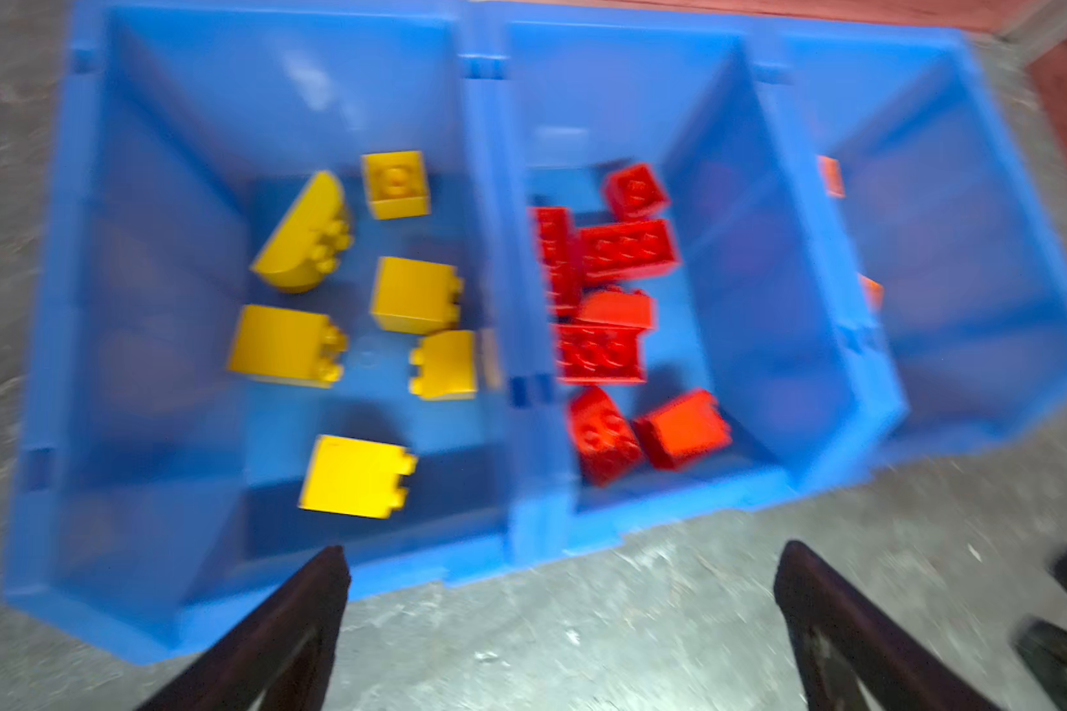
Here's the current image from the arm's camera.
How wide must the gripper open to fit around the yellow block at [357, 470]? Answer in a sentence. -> The real width of the yellow block at [357, 470] is roughly 4.2 centimeters.
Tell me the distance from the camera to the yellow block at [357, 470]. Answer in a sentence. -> The picture puts the yellow block at [357, 470] at a depth of 21.2 centimeters.
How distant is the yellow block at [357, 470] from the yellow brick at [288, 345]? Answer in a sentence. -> The Euclidean distance from the yellow brick at [288, 345] to the yellow block at [357, 470] measures 6.8 centimeters.
